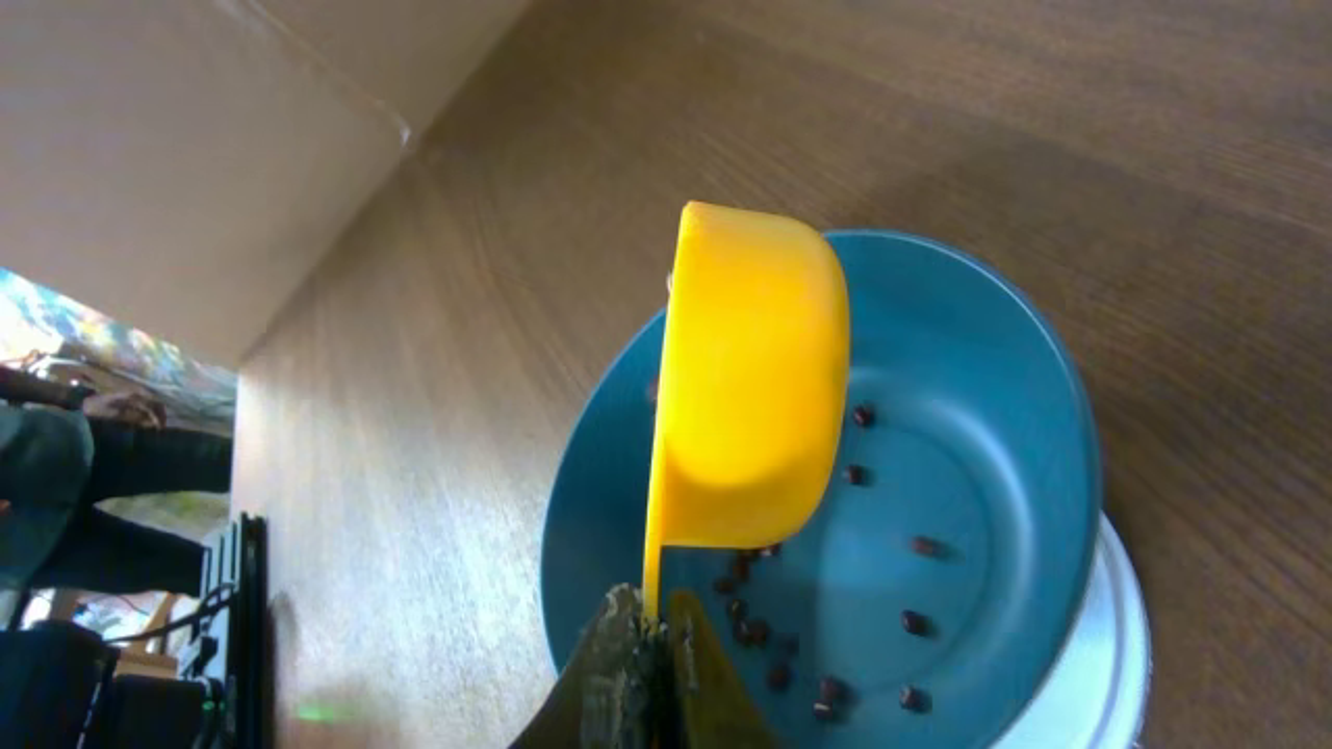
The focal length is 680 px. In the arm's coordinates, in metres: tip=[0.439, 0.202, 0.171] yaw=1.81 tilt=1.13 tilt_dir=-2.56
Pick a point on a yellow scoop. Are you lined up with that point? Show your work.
Yellow scoop: at (756, 350)
Spot straight below the gripper: (943, 719)
Gap right in the picture ≈ 0.021 m, ignoring height (the point only appears left of the landing spot because of the viewpoint)
Gap up in the picture ≈ 0.036 m
Picture right, in the arm's axes = (cos(yaw), sin(yaw)) = (cos(1.81), sin(1.81)) = (-0.237, 0.972)
Picture up, in the arm's axes = (-sin(yaw), cos(yaw)) = (-0.972, -0.237)
Move = gap right × picture right + gap up × picture up = 0.021 × (-0.237, 0.972) + 0.036 × (-0.972, -0.237) = (-0.040, 0.012) m
Goal = tip + move = (0.439, 0.202) + (-0.040, 0.012) = (0.399, 0.214) m
Length of the move = √((-0.040)² + 0.012²) = 0.042 m
Lined up (within 0.02 m)? 0.042 ≥ 0.02, so no
